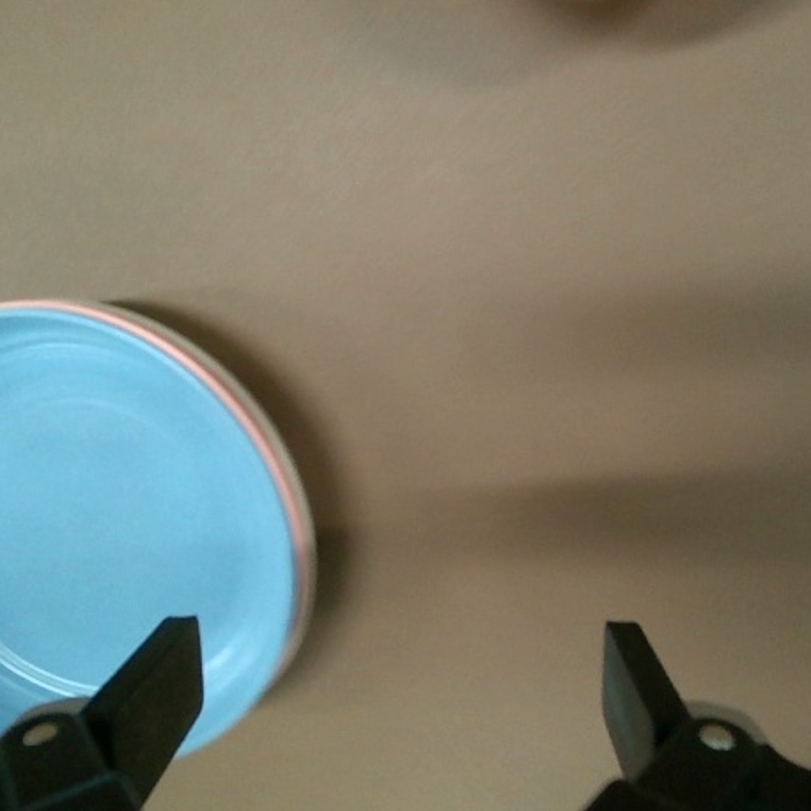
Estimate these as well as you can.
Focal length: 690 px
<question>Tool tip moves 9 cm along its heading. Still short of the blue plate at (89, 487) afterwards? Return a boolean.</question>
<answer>True</answer>
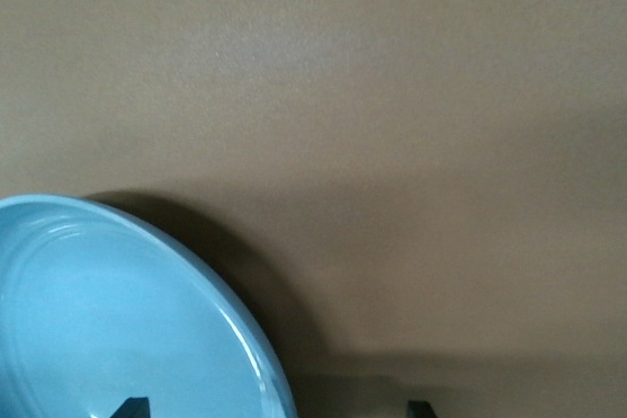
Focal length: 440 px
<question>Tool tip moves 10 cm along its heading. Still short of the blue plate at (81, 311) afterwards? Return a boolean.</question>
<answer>False</answer>
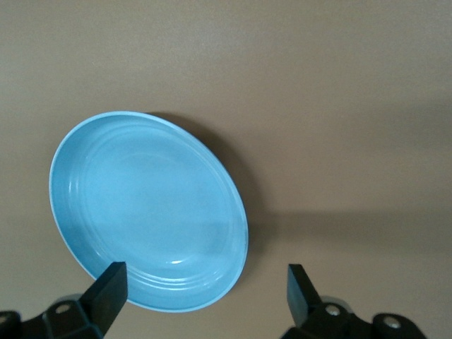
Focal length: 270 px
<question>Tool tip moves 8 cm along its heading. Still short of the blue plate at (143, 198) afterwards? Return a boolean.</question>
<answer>True</answer>
